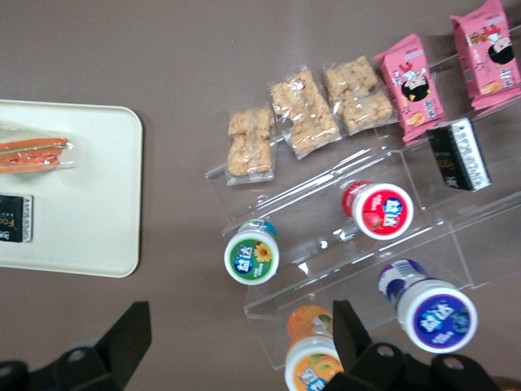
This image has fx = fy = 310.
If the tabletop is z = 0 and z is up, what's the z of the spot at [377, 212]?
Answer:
It's 169 mm up.
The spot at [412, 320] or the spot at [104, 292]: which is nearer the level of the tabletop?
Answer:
It's the spot at [104, 292].
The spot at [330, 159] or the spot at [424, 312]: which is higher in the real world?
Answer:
The spot at [424, 312] is higher.
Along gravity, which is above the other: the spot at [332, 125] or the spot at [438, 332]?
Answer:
It's the spot at [438, 332].
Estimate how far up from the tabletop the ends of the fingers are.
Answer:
The drop is 326 mm.
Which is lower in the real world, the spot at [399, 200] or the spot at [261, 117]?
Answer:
It's the spot at [261, 117].
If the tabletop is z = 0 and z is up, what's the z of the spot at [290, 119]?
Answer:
Its height is 28 mm.
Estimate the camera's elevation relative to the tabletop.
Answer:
It's 475 mm up.
